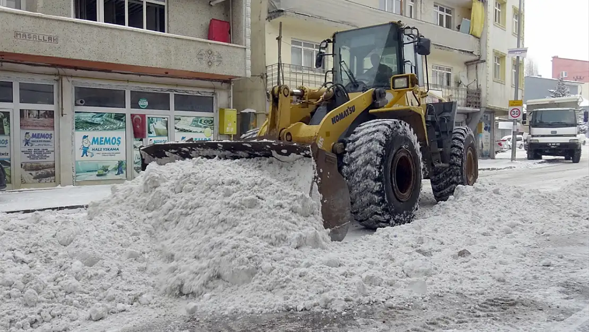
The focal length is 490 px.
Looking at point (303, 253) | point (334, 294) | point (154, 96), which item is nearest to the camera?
point (334, 294)

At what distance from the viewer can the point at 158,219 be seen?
475cm

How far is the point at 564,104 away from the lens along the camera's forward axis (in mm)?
27141

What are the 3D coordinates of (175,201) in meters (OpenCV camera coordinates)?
(-1.17, 0.35, 4.86)

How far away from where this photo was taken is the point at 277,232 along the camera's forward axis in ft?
14.0

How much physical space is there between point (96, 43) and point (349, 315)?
11126 millimetres

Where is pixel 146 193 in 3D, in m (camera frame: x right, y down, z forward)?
(-1.56, 0.28, 5.18)

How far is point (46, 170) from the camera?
12586 millimetres

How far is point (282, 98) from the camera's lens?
593 centimetres

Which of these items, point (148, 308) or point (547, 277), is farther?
point (547, 277)

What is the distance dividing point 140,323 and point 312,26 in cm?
1532

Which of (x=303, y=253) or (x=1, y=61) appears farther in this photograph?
(x=1, y=61)

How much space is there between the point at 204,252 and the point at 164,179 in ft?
4.74

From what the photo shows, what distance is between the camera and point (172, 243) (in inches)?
171

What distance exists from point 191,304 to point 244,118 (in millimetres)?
13889

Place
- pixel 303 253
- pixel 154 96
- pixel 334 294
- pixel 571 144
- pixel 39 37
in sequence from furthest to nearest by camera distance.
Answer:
pixel 571 144
pixel 154 96
pixel 39 37
pixel 303 253
pixel 334 294

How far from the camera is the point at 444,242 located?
4973mm

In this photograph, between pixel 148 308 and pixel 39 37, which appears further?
pixel 39 37

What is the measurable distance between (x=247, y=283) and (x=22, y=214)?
2.92 meters

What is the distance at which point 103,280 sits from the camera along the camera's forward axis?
372 cm

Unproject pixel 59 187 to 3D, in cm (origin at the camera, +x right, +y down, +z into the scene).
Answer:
(-598, 55, 1249)

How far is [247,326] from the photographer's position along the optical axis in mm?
3203

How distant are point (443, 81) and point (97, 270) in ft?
77.5
